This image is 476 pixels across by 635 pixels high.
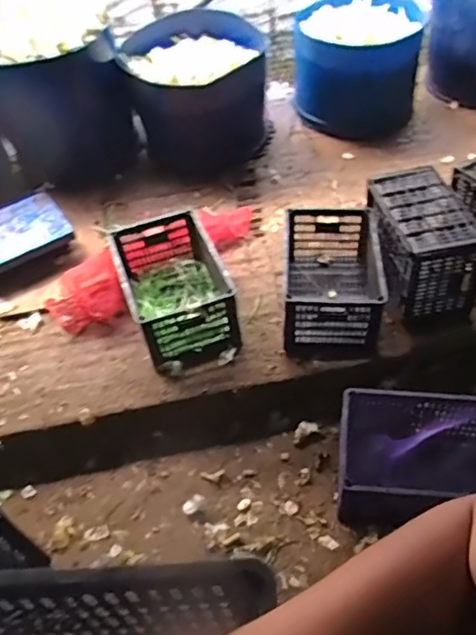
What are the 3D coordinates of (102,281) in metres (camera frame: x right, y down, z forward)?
(-0.444, -0.114, 1.867)

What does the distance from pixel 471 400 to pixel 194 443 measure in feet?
2.683

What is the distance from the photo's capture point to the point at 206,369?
5.449 feet

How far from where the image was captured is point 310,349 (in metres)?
1.645

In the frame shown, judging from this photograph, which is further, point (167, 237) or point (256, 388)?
point (167, 237)

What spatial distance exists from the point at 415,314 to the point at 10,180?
1.744m

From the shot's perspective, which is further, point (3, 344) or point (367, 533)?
point (3, 344)

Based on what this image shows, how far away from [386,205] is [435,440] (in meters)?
0.730

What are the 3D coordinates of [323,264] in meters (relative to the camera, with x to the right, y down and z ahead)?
(0.296, -0.181, 1.897)

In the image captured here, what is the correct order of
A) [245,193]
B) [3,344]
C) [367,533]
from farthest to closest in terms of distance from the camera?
[245,193] → [3,344] → [367,533]

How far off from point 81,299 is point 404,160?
4.392 ft

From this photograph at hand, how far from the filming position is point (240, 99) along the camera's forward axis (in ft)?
7.710

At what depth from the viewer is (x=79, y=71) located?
2.235m

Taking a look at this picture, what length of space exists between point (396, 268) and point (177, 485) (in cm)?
89.6

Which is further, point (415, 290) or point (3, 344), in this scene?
point (3, 344)

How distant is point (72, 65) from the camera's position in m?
2.235

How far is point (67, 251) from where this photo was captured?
2.028 meters

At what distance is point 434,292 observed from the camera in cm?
160.3

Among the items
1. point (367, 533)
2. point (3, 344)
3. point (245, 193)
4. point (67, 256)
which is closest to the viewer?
point (367, 533)

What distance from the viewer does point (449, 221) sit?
1.612 m

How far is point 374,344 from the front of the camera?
5.338 ft

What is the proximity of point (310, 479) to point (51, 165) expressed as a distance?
5.607 feet

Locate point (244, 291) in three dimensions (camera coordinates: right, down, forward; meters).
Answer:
(0.023, -0.085, 1.875)
